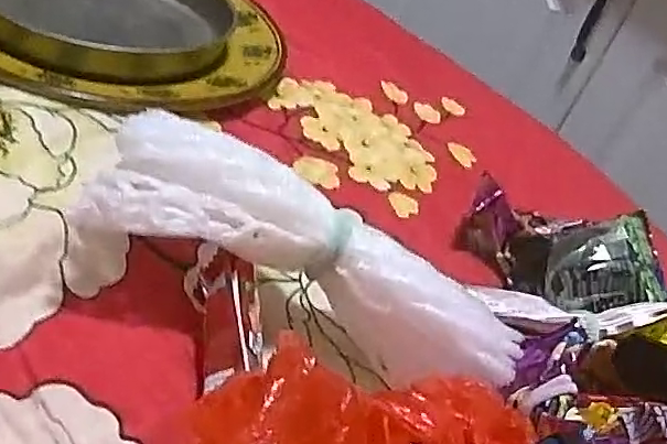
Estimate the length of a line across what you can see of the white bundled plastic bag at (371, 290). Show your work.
Real span ~ 13.0 cm
Endpoints: (118, 164), (514, 361)
Apparent span = sqrt((514 - 118)**2 + (361 - 164)**2) = 442 px
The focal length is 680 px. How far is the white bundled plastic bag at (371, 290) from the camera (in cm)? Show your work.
Depth = focal length * real span / apparent span = 680 * 13.0 / 442 = 20.0 cm
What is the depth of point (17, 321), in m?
0.183
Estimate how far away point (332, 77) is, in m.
0.356
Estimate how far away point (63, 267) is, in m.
0.202
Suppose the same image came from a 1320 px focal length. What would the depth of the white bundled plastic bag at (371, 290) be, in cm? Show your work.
Depth = focal length * real span / apparent span = 1320 * 13.0 / 442 = 38.8 cm
